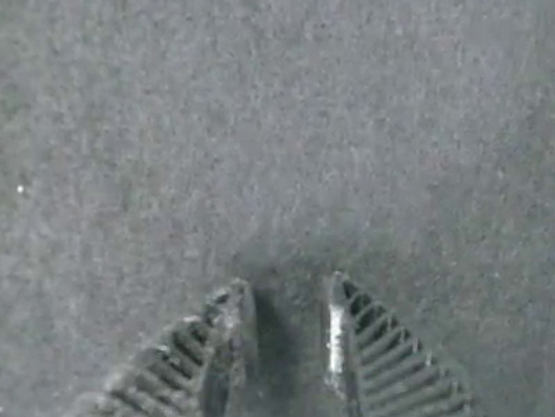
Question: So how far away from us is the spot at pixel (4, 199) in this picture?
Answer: ~12.2cm

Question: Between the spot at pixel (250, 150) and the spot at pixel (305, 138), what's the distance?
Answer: ~1.1cm

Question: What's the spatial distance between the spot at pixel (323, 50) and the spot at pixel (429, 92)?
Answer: ~2.3cm

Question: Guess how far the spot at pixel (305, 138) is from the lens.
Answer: ~12.5cm

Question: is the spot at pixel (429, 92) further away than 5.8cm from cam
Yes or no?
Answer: Yes

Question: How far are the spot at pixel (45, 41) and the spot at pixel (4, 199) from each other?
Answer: ~3.1cm

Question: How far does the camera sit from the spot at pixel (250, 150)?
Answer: ~12.4cm

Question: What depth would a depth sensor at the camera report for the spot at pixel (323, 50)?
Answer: ~12.4cm

